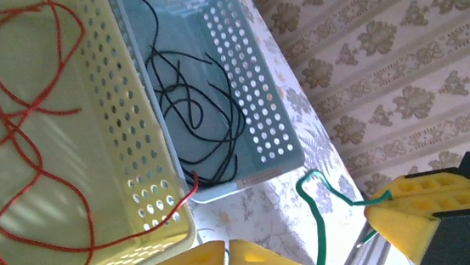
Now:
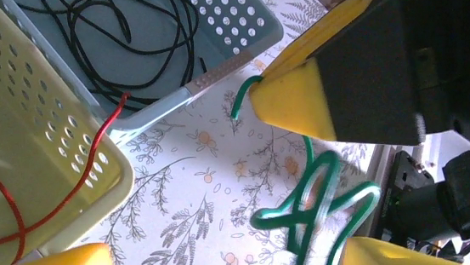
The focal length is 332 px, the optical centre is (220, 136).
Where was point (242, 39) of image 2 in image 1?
[271, 153]
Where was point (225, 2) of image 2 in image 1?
[268, 123]
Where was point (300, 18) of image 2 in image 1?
[311, 143]
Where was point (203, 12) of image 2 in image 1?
[248, 122]
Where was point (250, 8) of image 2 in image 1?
[285, 135]
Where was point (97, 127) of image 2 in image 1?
[182, 195]
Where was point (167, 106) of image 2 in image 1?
[224, 193]
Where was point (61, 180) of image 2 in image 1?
[124, 218]
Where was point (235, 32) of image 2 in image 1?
[268, 146]
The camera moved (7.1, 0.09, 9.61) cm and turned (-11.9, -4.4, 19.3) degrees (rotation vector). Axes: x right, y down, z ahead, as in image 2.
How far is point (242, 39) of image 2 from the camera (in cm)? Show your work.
Same point in image 1: (271, 153)
Lens distortion: small
Without the rotation = (271, 153) rotated by (11.9, 4.4, -19.3) degrees = (289, 62)
Parallax in x = 289 − 242 = 47 px
Pixels from centre = 289 − 220 = 69 px
Depth = (focal length × move right − pixels from centre × move ahead) ÷ parallax = (332 × 7.1 − 69 × 9.61) ÷ 47 = (2357.2 − 663.09) ÷ 47 = 1694.11 ÷ 47 = 36.0 cm
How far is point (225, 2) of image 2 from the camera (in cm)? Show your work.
Same point in image 1: (268, 123)
Lens distortion: small
Without the rotation = (268, 123) rotated by (11.9, 4.4, -19.3) degrees = (277, 32)
Parallax in x = 277 − 225 = 52 px
Pixels from centre = 277 − 220 = 57 px
Depth = (focal length × move right − pixels from centre × move ahead) ÷ parallax = (332 × 7.1 − 57 × 9.61) ÷ 52 = (2357.2 − 547.77) ÷ 52 = 1809.43 ÷ 52 = 34.8 cm
